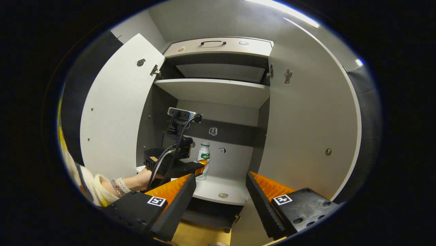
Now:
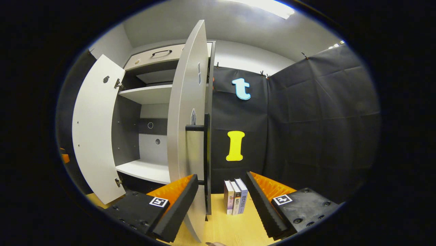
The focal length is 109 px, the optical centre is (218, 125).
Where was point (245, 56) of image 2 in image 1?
hidden
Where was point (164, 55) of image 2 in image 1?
[216, 46]
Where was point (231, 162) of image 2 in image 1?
hidden
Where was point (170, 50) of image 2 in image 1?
[224, 42]
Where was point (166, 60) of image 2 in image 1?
[219, 52]
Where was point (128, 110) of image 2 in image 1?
[162, 103]
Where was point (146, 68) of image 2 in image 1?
[191, 58]
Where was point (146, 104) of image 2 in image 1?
[183, 100]
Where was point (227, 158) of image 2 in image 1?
hidden
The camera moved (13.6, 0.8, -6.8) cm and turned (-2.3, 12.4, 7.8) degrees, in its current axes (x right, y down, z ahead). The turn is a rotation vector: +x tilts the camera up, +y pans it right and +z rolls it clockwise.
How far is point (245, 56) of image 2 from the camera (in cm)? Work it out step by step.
Match in image 1: hidden, so can't triangulate
Estimated depth ≈ 142.2 cm
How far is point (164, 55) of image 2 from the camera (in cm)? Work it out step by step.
Match in image 1: (216, 46)
Lens distortion: too large to triangulate
Estimated depth ≈ 38.6 cm
